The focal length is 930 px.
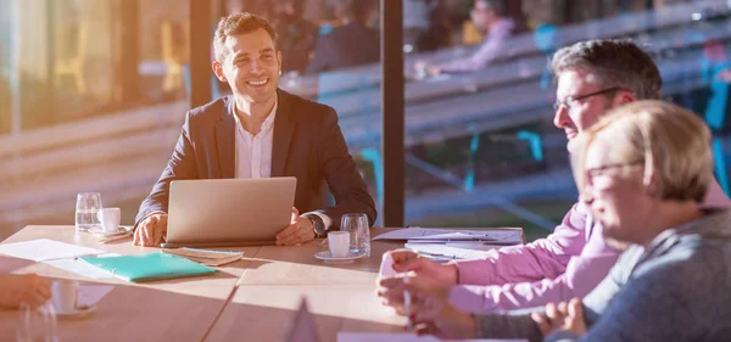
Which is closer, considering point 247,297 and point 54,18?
point 247,297

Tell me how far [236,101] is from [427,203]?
3.41m

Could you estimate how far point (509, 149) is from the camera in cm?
675

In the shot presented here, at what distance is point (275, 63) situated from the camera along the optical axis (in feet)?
12.1

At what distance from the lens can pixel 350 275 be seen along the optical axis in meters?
2.49

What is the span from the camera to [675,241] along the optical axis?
157 centimetres

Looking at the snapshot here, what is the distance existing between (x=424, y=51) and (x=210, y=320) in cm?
474

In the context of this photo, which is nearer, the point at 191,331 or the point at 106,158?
the point at 191,331

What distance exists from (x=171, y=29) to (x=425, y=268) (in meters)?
4.18

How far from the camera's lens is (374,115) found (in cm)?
616

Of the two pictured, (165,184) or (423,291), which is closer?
(423,291)

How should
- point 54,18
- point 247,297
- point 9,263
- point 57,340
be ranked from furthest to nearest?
point 54,18
point 9,263
point 247,297
point 57,340

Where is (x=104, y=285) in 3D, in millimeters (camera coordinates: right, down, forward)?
(-659, 289, 2334)

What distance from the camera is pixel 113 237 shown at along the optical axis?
3.11 m

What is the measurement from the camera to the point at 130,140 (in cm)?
628

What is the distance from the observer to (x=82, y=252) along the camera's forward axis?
112 inches

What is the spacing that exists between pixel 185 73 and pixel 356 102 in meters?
1.19

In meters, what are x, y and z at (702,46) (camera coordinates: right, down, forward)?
(2.43, -0.90, 6.68)

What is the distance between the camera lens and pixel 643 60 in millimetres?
2303

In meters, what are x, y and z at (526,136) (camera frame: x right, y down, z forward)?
(1.18, -0.25, 6.75)

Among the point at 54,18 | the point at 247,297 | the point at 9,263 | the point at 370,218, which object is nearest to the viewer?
the point at 247,297

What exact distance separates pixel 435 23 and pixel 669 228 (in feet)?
16.6

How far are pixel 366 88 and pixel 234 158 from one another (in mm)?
2505
